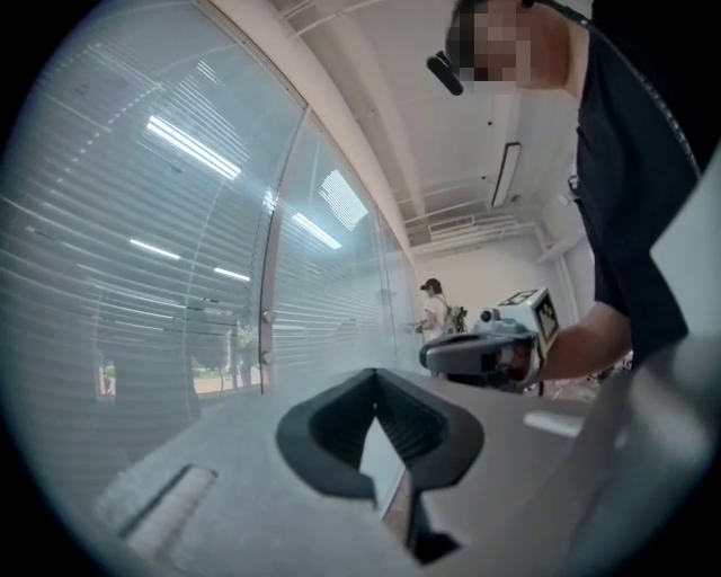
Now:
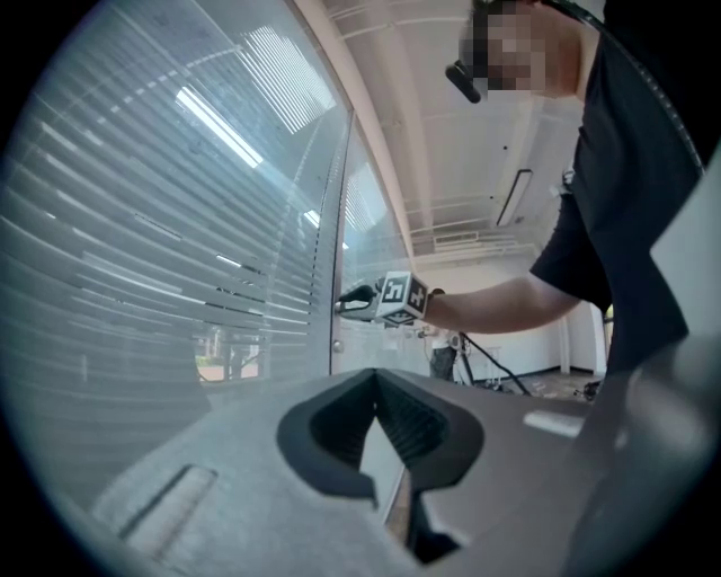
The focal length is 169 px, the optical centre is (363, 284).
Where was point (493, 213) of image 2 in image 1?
[488, 194]
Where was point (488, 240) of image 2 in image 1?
[485, 223]
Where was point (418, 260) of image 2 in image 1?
[415, 251]
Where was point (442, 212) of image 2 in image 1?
[433, 198]
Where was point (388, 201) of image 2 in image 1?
[366, 193]
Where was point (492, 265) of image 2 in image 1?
[493, 248]
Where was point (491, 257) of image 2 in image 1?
[491, 240]
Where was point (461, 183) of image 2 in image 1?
[449, 166]
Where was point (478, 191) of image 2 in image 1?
[468, 172]
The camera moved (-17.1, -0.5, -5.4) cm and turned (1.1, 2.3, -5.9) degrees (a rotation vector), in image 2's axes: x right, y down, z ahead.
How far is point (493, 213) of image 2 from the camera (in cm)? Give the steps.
In image 1: (488, 194)
Lens distortion: too large to triangulate
Estimated depth: about 281.2 cm
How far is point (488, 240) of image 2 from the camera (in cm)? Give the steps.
In image 1: (485, 223)
Lens distortion: too large to triangulate
Estimated depth: about 290.8 cm
